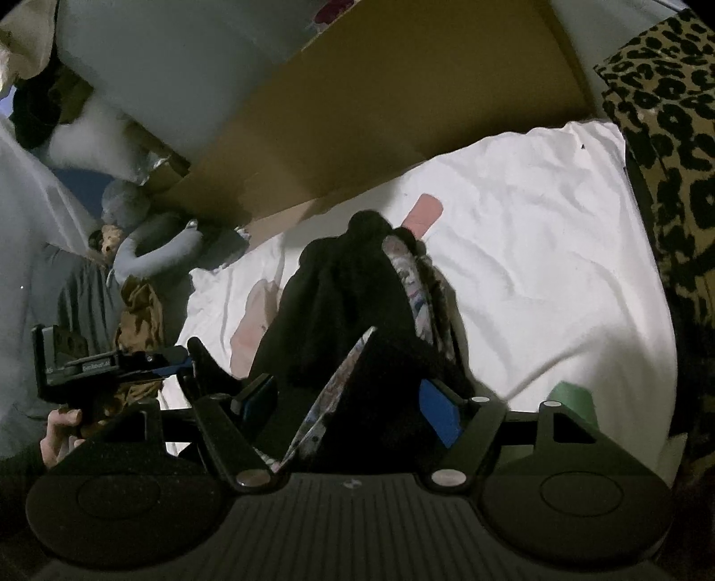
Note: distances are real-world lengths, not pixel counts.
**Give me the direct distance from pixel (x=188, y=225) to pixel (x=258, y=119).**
Best guess: 17.6 inches.

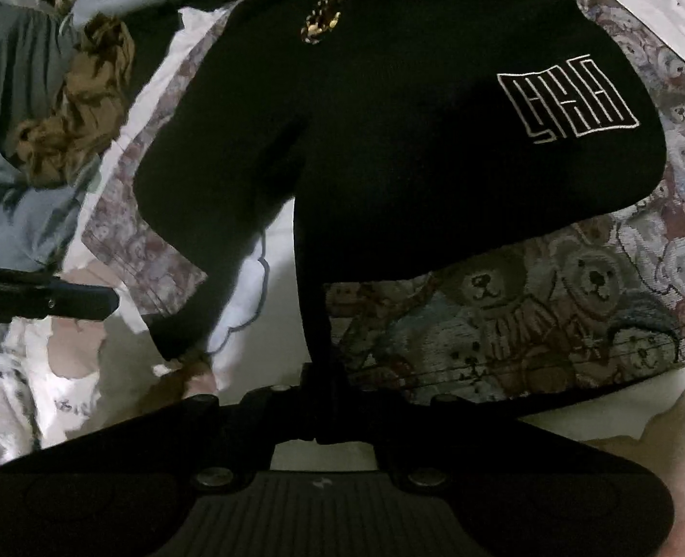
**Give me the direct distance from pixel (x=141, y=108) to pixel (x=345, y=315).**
Best guess: 19.8 inches.

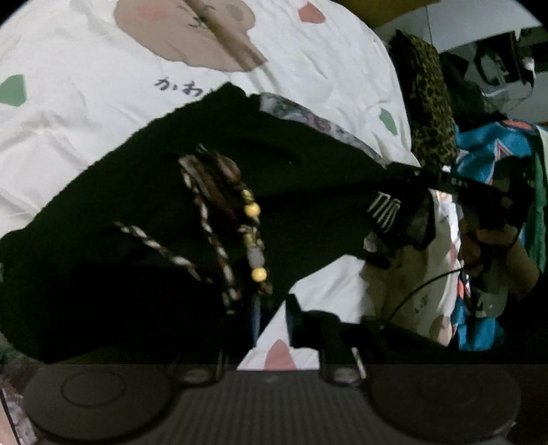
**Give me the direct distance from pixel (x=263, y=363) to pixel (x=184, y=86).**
Best guess: 11.5 inches.

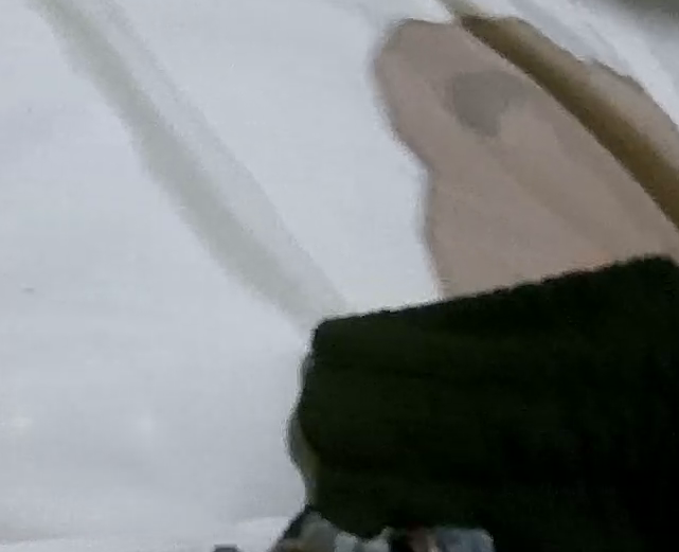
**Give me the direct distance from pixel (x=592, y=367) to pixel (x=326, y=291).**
Best guess: 2.5 inches.

